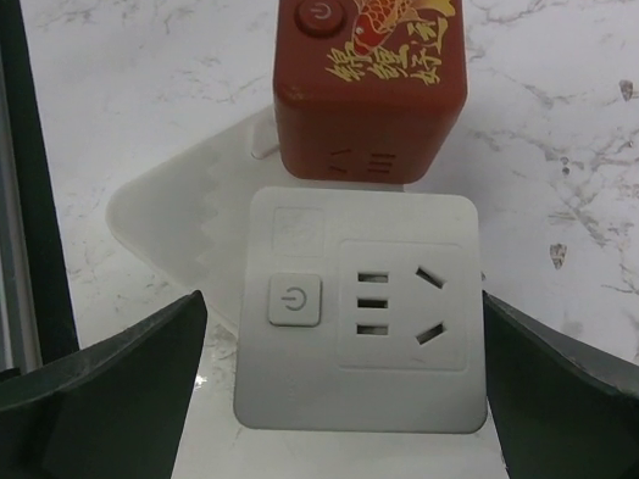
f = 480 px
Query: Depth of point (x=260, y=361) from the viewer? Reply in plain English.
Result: It's about 11.2 cm away.
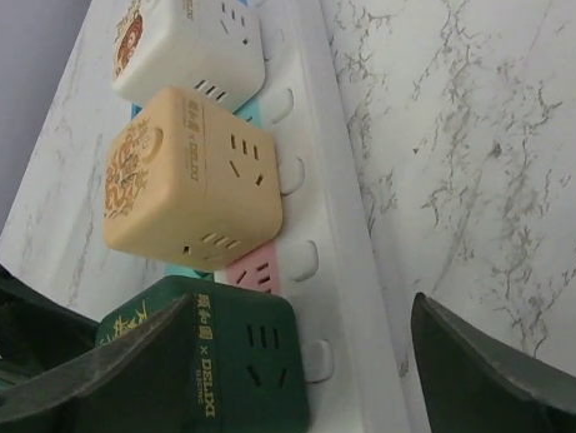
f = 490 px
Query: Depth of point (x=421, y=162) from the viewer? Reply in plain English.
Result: It's about 21.3 cm away.
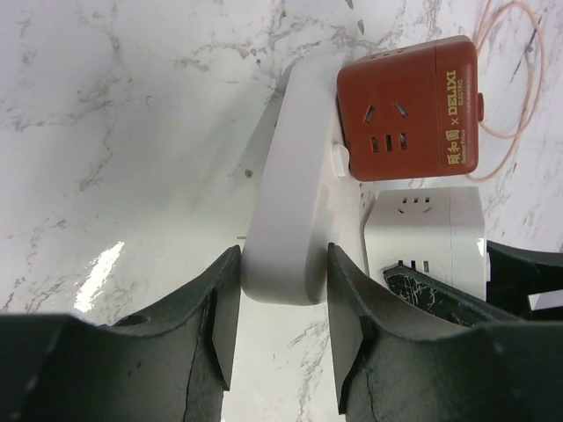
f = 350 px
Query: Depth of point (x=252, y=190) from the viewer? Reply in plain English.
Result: It's about 20.3 cm away.
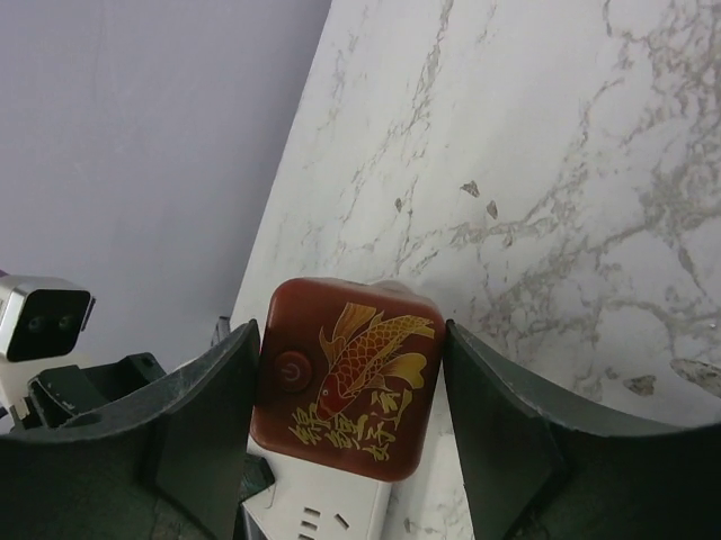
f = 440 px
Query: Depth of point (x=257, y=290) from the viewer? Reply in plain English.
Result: It's about 50.5 cm away.
